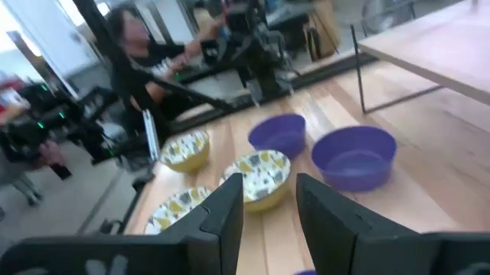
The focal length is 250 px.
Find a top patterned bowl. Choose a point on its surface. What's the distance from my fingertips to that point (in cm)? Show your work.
Where the fingertips would meet: pixel (269, 181), depth ≈ 10.9 cm
Top patterned bowl: pixel (186, 163), depth ≈ 52.5 cm
Forward = object depth - fingertip depth = 52.5 - 10.9 = 41.6 cm
Right of the fingertips ≈ -13.6 cm
Down from the fingertips ≈ 3.3 cm
Total distance = √(forward² + right² + down²) = √(41.6² + (-13.6)² + 3.3²) = 43.9 cm
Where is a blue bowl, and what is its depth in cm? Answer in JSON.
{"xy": [353, 153], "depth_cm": 42.4}
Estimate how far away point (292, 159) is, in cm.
48.0
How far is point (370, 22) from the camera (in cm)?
335.9
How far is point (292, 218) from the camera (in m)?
0.364
